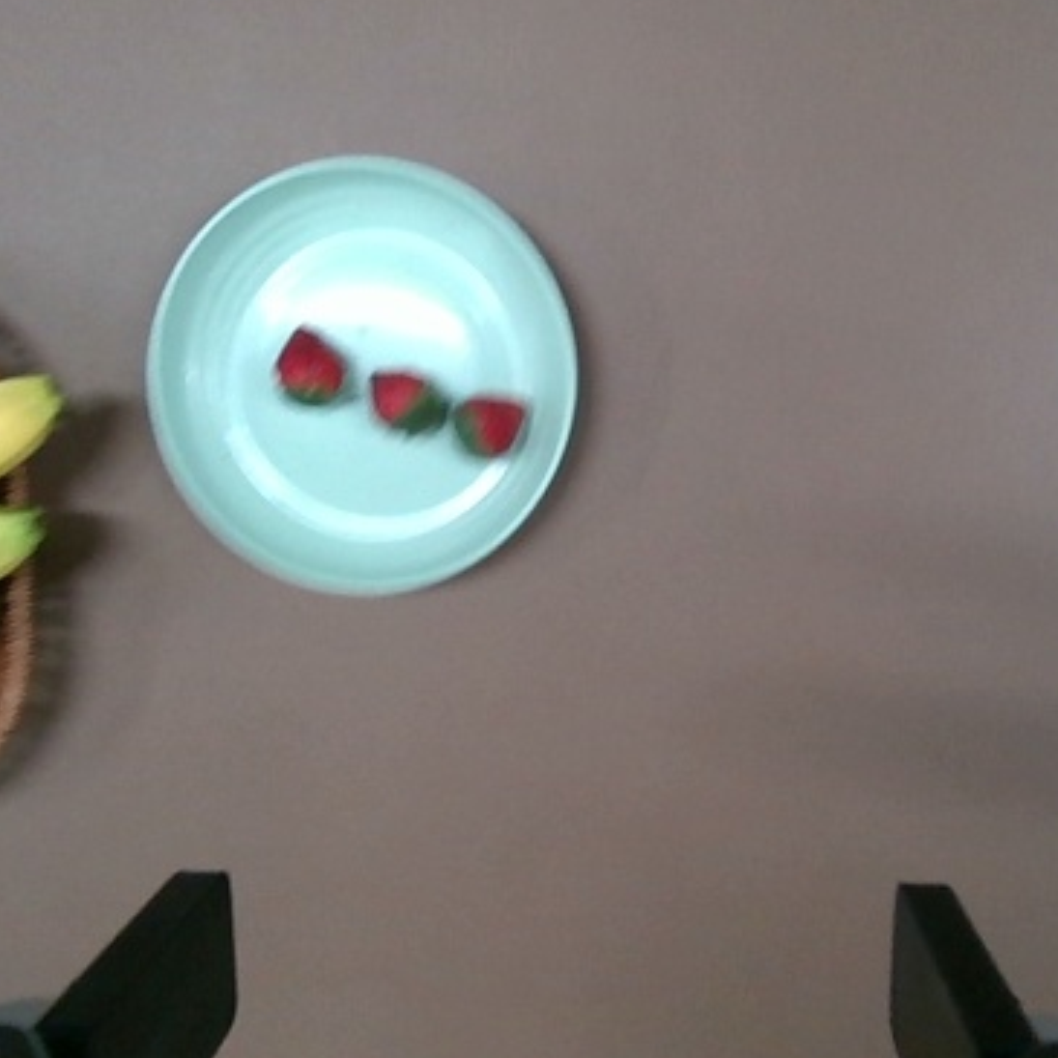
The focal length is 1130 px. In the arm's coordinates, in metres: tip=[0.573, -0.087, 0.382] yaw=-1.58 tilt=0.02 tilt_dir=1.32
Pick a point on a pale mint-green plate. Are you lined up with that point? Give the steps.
Pale mint-green plate: pixel (378, 250)
Going straight down, the gripper lands at: (634, 584)
Gap right in the picture ≈ -0.116 m
Gap up in the picture ≈ 0.162 m
Picture right, in the arm's axes = (cos(yaw), sin(yaw)) = (cos(-1.58), sin(-1.58)) = (-0.009, -1.000)
Picture up, in the arm's axes = (-sin(yaw), cos(yaw)) = (1.000, -0.009)
Move = gap right × picture right + gap up × picture up = -0.116 × (-0.009, -1.000) + 0.162 × (1.000, -0.009) = (0.163, 0.115) m
Goal = tip + move = (0.573, -0.087) + (0.163, 0.115) = (0.736, 0.028) m
Length of the move = √(0.163² + 0.115²) = 0.199 m
Lined up (within 0.02 m)? 0.199 ≥ 0.02, so no
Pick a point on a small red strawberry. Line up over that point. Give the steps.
Small red strawberry: pixel (314, 372)
Going straight down, the gripper lands at: (634, 584)
Gap right in the picture ≈ -0.142 m
Gap up in the picture ≈ 0.105 m
Picture right, in the arm's axes = (cos(yaw), sin(yaw)) = (cos(-1.58), sin(-1.58)) = (-0.009, -1.000)
Picture up, in the arm's axes = (-sin(yaw), cos(yaw)) = (1.000, -0.009)
Move = gap right × picture right + gap up × picture up = -0.142 × (-0.009, -1.000) + 0.105 × (1.000, -0.009) = (0.106, 0.141) m
Goal = tip + move = (0.573, -0.087) + (0.106, 0.141) = (0.679, 0.054) m
Length of the move = √(0.106² + 0.141²) = 0.176 m
Lined up already (within 0.02 m)? 0.176 ≥ 0.02, so no
